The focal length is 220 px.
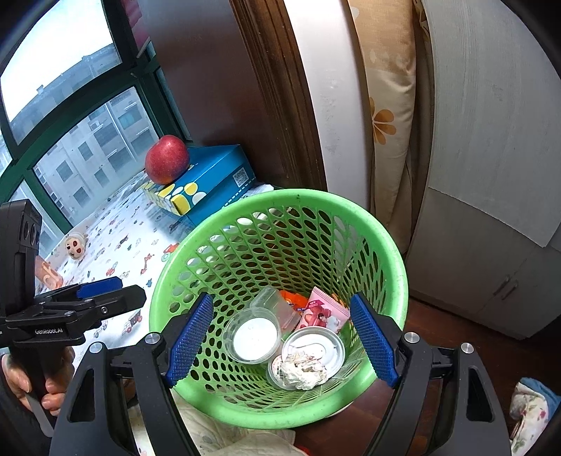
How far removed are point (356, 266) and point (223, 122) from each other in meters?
0.33

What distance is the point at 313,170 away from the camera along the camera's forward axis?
0.37 meters

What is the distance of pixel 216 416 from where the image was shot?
120mm

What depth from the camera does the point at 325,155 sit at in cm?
42.9

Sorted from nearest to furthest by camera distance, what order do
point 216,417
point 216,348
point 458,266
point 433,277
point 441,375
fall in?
point 441,375, point 216,417, point 216,348, point 458,266, point 433,277

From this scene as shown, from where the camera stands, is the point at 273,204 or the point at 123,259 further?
the point at 123,259

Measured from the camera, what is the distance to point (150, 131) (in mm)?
742

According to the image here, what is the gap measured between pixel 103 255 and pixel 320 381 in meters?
0.59

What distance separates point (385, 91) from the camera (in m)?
0.36

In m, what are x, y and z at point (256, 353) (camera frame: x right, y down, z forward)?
(-0.034, 0.169, 0.288)

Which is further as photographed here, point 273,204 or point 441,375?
point 273,204

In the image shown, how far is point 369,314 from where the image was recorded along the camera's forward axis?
0.303 ft

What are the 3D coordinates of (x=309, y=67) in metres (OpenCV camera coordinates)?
(0.053, -0.306, 0.293)

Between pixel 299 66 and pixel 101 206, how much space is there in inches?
35.09

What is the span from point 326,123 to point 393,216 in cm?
47.0

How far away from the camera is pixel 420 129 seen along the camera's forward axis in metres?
0.48

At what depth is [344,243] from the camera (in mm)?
268

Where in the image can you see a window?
(70,116)
